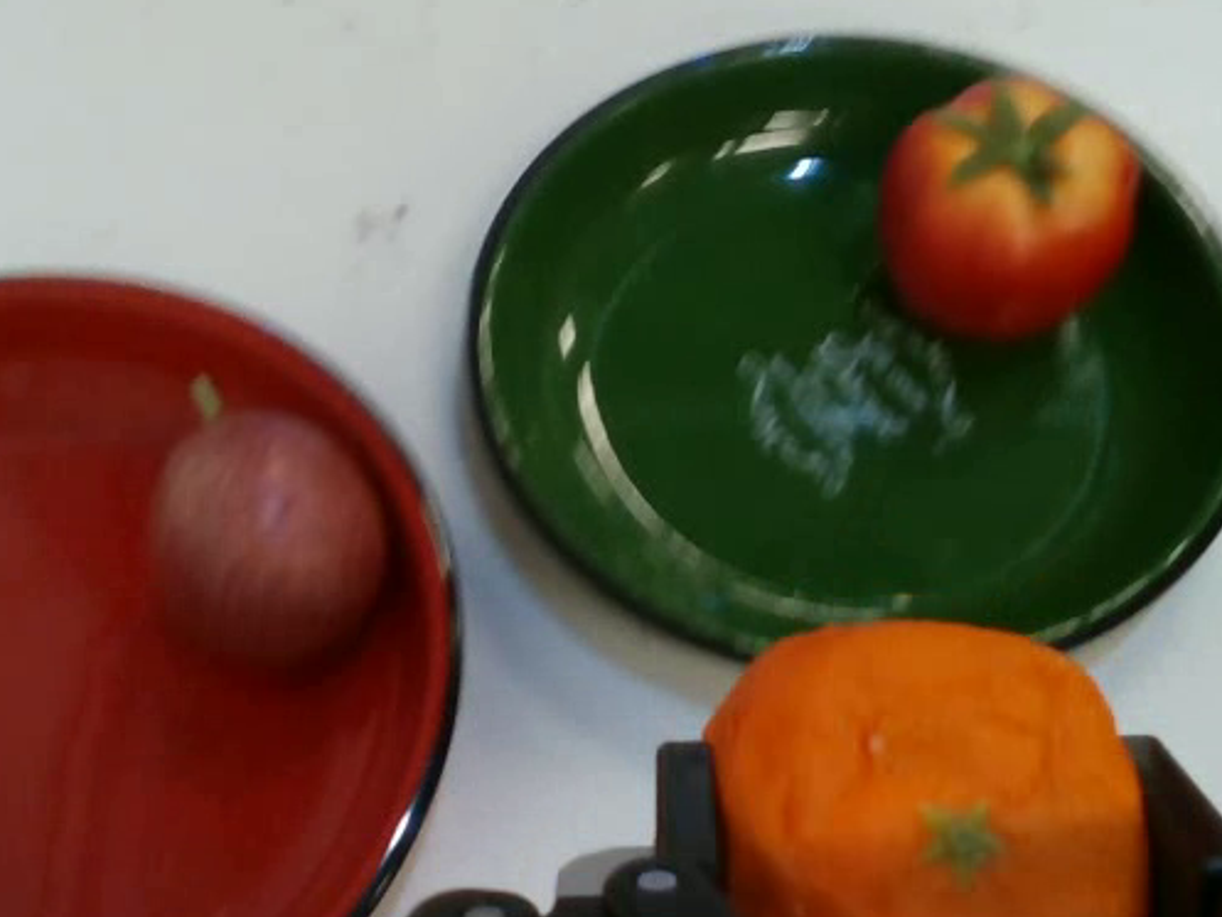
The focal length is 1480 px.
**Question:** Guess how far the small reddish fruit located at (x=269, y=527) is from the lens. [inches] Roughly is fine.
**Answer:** 15 in.

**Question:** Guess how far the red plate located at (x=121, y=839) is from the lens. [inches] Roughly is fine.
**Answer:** 15 in.

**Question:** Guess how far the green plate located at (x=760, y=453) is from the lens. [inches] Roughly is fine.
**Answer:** 17 in.

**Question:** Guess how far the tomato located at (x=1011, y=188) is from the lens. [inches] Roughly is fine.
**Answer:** 16 in.

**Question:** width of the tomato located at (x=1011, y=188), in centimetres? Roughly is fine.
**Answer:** 7 cm.

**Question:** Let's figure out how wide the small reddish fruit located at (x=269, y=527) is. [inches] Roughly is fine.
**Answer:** 2 in.

